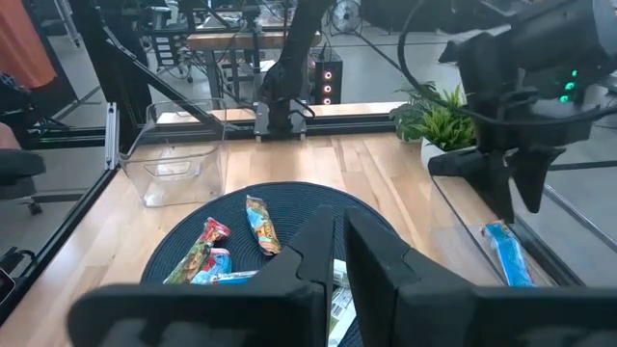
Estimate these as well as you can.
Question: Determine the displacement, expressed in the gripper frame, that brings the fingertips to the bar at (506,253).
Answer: 0.269 metres right, 0.203 metres down and 0.270 metres forward.

